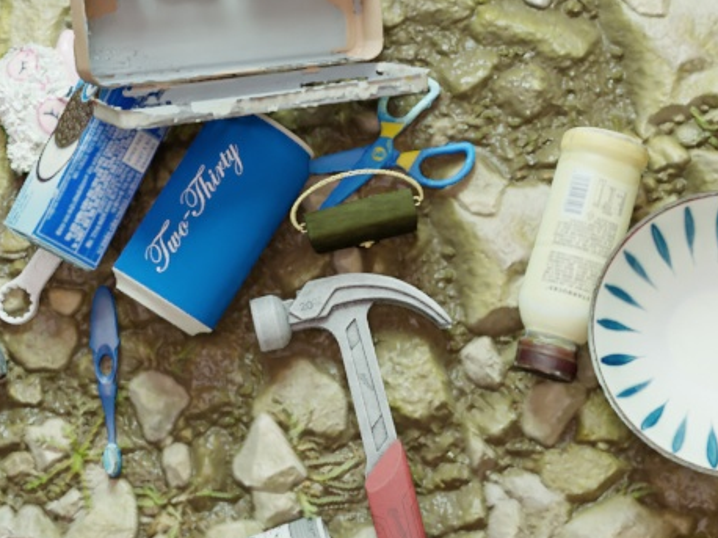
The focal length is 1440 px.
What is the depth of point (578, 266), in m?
0.906
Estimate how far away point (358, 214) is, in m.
0.886
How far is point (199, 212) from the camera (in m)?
0.922
